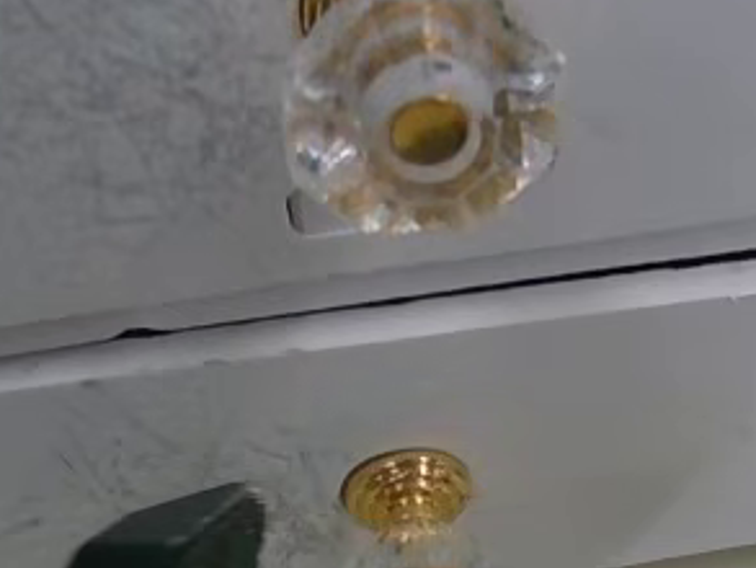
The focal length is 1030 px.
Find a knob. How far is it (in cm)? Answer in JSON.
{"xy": [419, 89], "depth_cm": 6.4}
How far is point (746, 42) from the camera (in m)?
0.08
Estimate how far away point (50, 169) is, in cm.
7.7
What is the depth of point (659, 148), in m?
0.09
